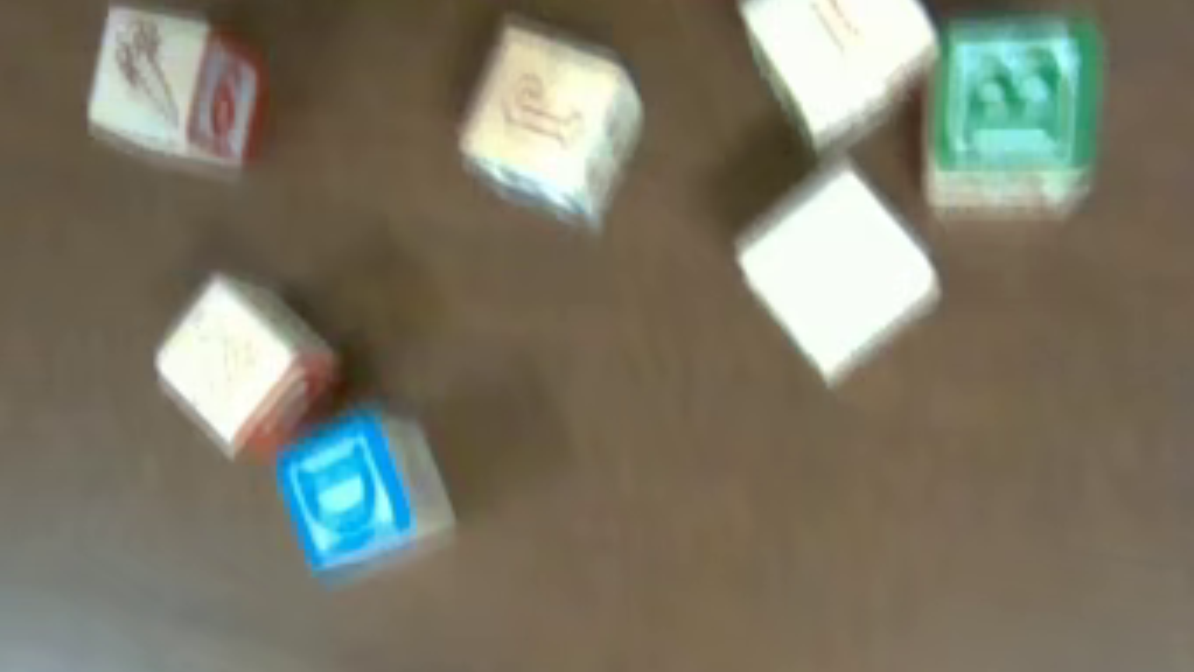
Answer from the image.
How wide is the blue-edged block located at (355, 474), for grasping purposes in meters?
=> 0.04m
